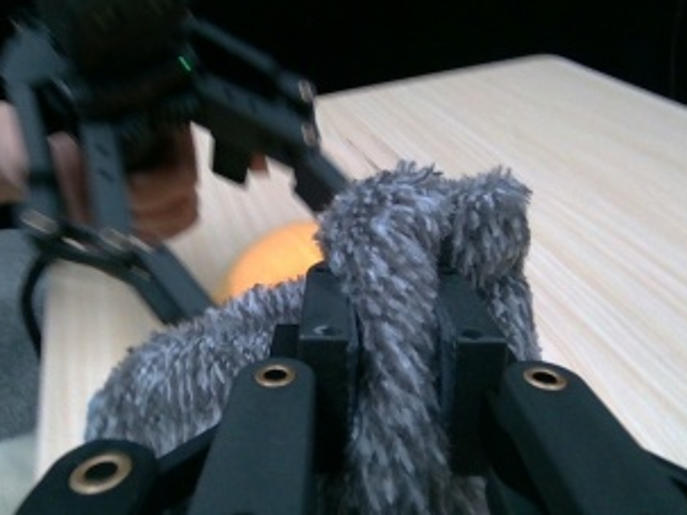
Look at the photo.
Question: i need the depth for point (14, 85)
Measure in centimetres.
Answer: 16.3 cm.

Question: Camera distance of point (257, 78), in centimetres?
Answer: 19.5 cm.

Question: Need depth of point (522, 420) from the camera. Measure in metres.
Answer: 0.062 m.

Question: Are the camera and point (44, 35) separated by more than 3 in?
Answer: Yes.

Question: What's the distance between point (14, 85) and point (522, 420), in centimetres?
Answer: 18.5 cm.

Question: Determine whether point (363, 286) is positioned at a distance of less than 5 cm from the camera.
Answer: No.

